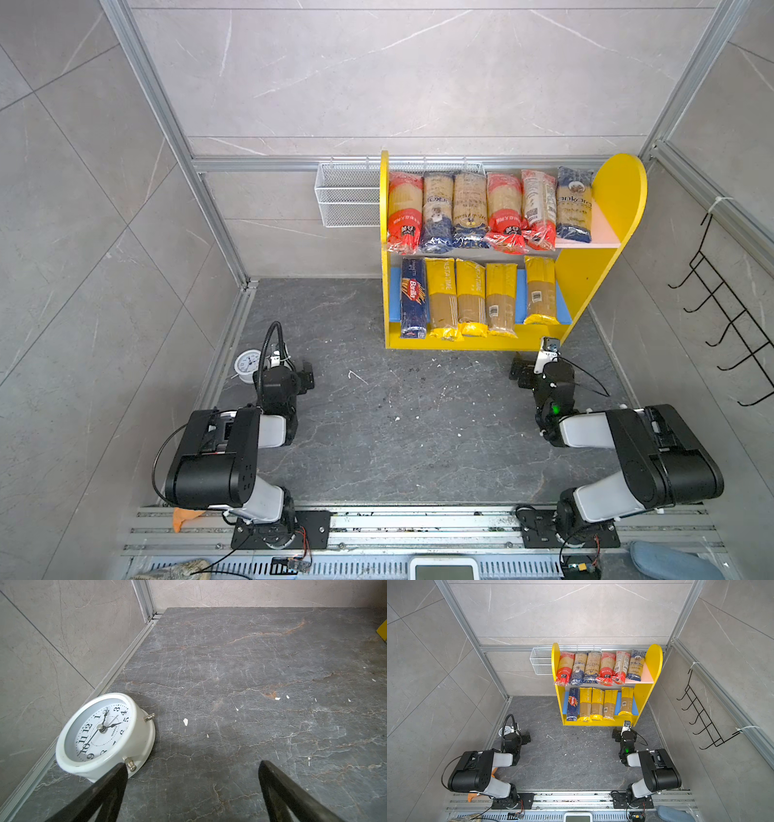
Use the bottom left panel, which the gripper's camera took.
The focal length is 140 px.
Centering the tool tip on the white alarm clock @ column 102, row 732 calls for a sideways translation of 3.7 in left.
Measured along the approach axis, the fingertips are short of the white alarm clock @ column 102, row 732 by 1.9 in.
